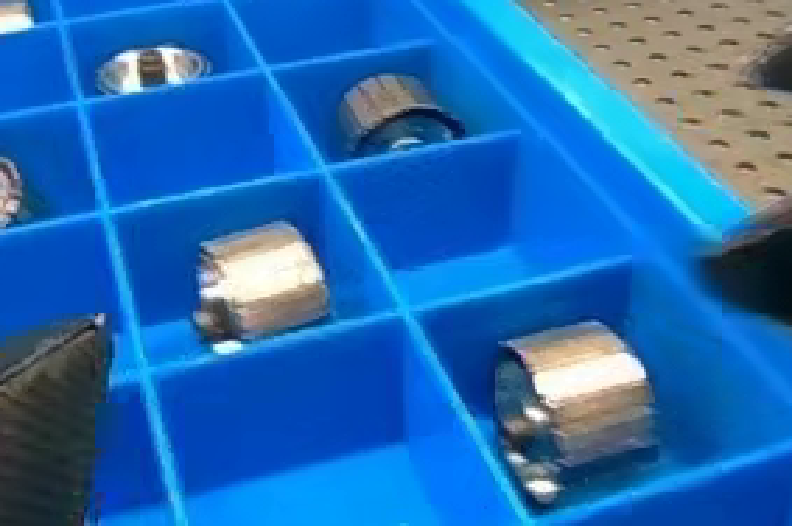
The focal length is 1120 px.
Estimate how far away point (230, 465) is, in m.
0.216
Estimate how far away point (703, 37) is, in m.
0.388
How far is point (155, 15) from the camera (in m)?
0.328
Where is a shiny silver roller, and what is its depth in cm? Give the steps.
Position in the image: (572, 390)
Opposite edges: (547, 331), (595, 474)
Size in pixels = sqrt((595 - 547)^2 + (474 - 331)^2) = 151 px
Real size: about 2.9 cm
Distance = focal length * real size / size in pixels = 1120 * 2.9 / 151 = 21.5 cm
